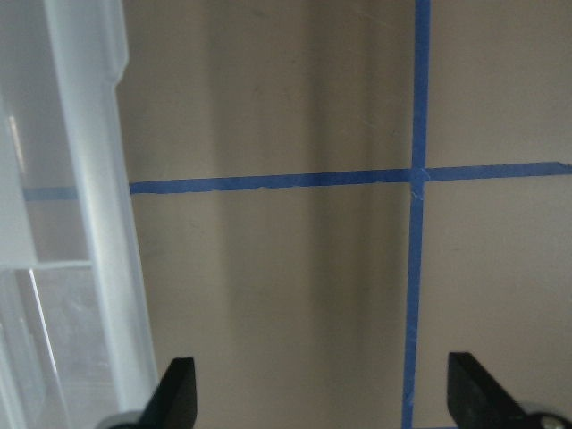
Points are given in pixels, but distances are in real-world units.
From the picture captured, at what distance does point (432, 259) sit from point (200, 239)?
0.181 meters

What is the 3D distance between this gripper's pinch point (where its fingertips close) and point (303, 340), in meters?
0.192

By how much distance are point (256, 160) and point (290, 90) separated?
0.054 meters

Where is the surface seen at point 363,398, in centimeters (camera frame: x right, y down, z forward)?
(6.3, 16.4, 36.3)

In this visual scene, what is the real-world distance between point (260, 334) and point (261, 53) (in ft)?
0.721

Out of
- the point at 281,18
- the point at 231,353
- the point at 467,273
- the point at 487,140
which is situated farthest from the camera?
the point at 231,353

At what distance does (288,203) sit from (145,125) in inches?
4.59

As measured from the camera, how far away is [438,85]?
0.934 ft

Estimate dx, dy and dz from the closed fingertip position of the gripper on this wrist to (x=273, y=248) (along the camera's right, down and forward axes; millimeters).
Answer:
(-25, -32, 162)

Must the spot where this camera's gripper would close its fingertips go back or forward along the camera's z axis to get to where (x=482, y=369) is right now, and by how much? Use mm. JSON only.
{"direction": "back", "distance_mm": 29}

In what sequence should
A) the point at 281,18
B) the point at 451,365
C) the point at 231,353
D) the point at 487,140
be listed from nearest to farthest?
the point at 451,365
the point at 281,18
the point at 487,140
the point at 231,353

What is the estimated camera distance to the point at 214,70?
0.283 metres

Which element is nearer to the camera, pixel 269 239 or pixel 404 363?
pixel 269 239

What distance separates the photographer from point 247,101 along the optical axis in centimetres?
28.9

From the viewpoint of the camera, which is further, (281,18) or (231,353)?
(231,353)

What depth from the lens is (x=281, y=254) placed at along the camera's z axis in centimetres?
32.3

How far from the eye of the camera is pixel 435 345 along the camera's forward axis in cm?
34.7

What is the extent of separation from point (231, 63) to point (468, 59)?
0.161 m

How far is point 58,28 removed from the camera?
10.80 inches

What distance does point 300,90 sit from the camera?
0.940ft

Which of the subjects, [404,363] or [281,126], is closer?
[281,126]

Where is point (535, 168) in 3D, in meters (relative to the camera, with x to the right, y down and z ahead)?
(0.179, -0.032, 0.302)

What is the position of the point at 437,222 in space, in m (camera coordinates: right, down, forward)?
(0.111, 0.009, 0.314)

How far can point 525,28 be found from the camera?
274 mm

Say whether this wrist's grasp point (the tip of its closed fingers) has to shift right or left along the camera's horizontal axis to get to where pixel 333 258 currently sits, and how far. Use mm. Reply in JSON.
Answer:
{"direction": "right", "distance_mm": 22}

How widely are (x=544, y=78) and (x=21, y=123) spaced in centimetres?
36.7

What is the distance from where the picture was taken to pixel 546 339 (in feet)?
1.129
